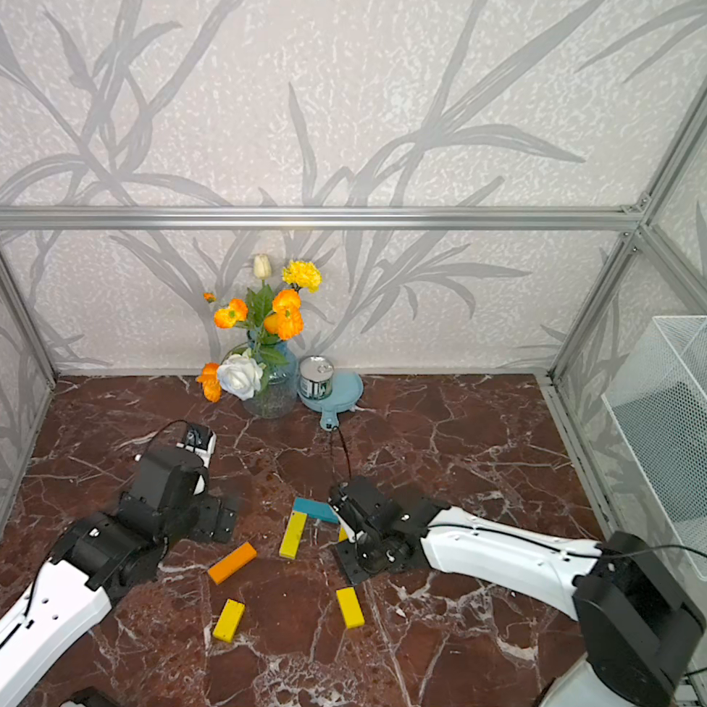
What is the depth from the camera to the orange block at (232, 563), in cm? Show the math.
Edges: (210, 578), (254, 548)
Physical span ≈ 9.1 cm
Span in the image = √((254 − 210)² + (578 − 548)²) = 53 px
Focal length ≈ 530 px
Depth = focal length × physical span / span in the image = 530 × 9.1 / 53 = 91.0 cm
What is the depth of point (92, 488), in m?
1.043
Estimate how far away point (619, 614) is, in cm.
44.7
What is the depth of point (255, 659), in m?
0.836
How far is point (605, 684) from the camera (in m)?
0.493
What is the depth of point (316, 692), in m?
0.804
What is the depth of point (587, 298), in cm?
111.3
